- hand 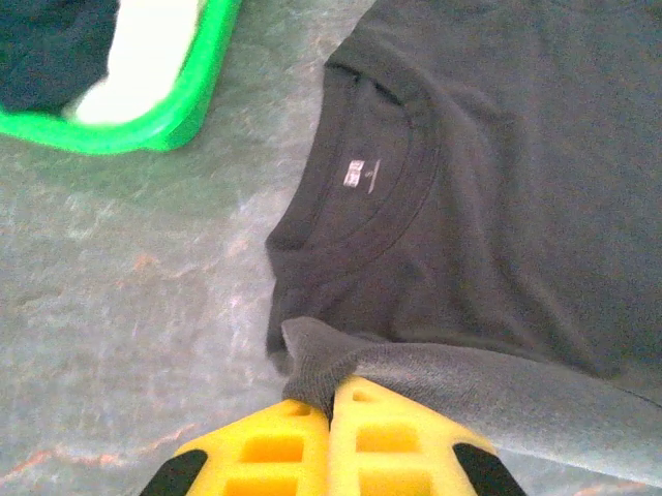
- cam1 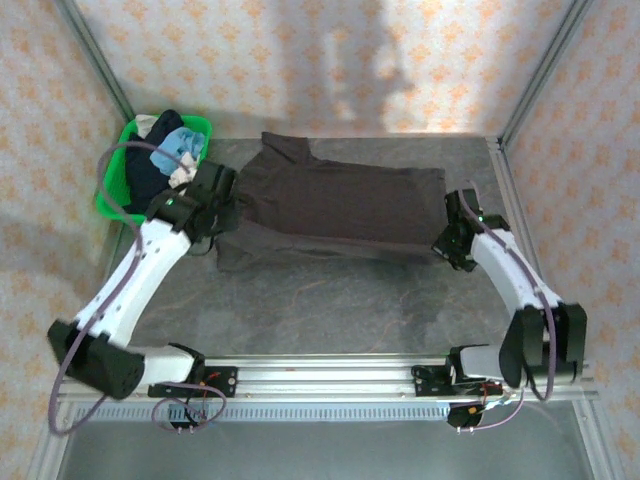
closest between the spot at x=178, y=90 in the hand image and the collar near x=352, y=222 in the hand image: The spot at x=178, y=90 in the hand image.
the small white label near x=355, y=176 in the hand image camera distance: 32.3 centimetres.
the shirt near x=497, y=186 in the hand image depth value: 31.9 centimetres.
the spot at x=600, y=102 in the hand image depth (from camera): 32.7 centimetres.
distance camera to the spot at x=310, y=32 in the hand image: 34.3 centimetres.
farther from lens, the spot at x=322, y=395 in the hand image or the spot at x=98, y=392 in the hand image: The spot at x=98, y=392 in the hand image.
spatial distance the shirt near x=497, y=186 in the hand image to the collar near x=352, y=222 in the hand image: 11.8 centimetres.
